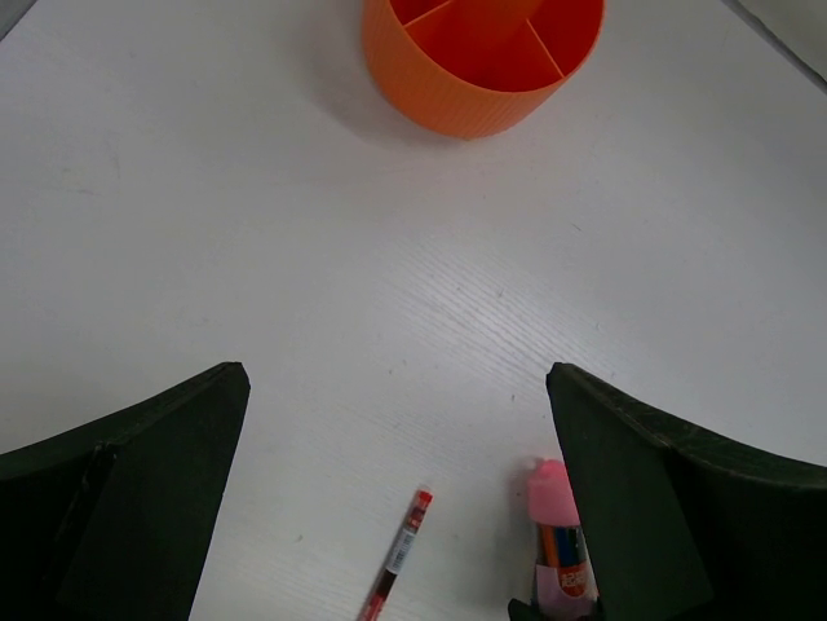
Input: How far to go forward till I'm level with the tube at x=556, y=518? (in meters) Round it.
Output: 0.03
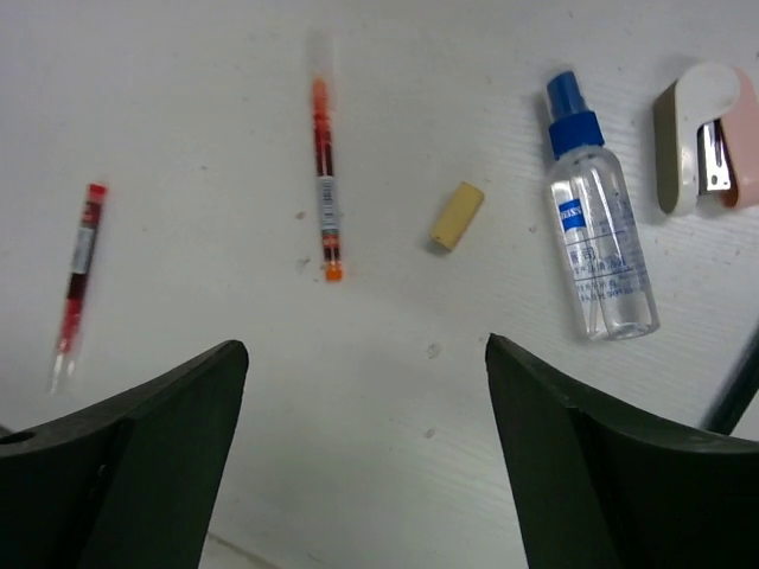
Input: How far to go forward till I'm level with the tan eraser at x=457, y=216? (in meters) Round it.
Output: 0.10
